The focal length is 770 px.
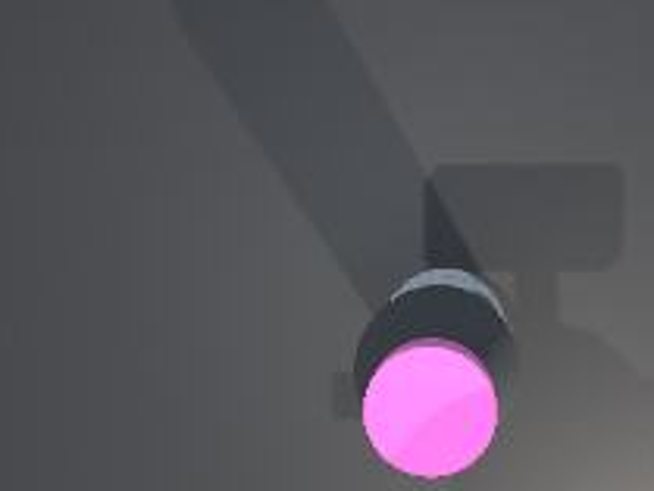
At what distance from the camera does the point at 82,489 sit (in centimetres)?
35.1

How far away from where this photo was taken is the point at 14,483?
356 millimetres

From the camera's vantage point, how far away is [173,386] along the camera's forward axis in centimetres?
34.2

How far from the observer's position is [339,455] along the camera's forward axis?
33.0cm

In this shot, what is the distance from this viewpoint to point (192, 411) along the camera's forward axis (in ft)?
1.117

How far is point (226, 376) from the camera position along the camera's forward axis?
0.337 meters
